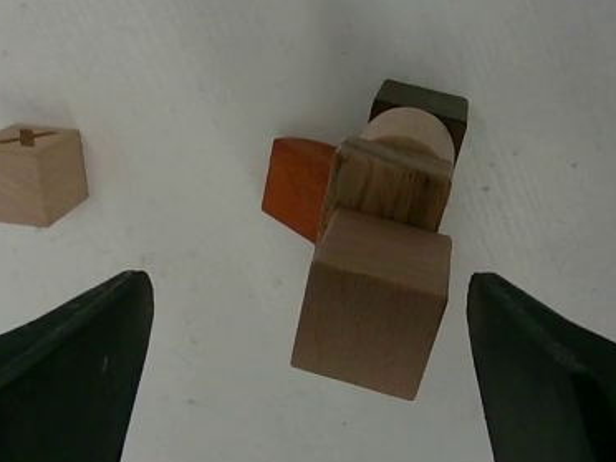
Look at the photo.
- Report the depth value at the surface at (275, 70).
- 23.3 centimeters
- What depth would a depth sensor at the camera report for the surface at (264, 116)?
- 24.1 centimeters
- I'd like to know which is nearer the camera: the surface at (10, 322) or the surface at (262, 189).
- The surface at (262, 189)
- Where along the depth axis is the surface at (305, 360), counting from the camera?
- 15.4 centimeters
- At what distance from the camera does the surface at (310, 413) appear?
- 29.4 centimeters
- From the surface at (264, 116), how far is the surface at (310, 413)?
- 13.7 centimeters
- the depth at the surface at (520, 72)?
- 21.4 centimeters
